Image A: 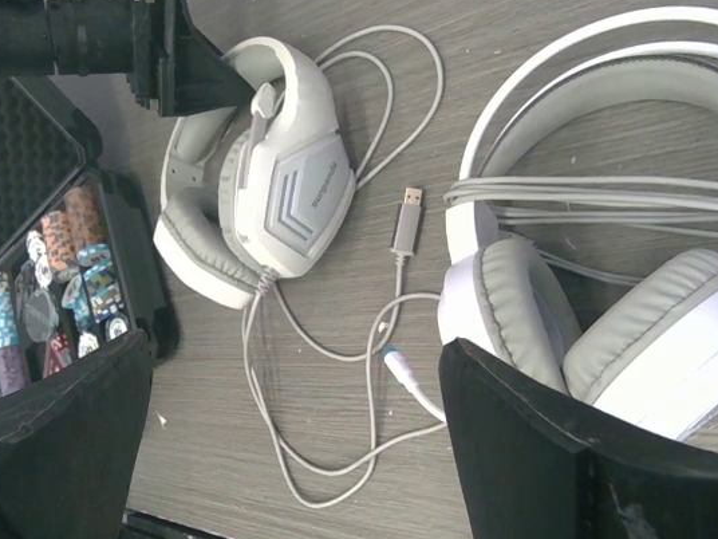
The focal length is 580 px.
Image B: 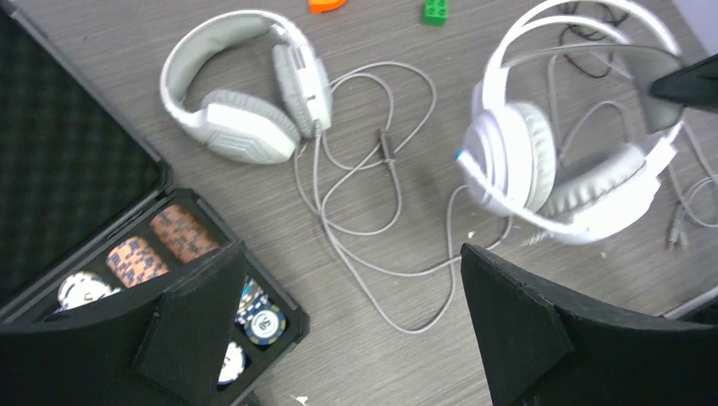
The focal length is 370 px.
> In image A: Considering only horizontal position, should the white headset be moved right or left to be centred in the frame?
Right.
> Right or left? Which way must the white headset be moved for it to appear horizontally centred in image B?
Right.
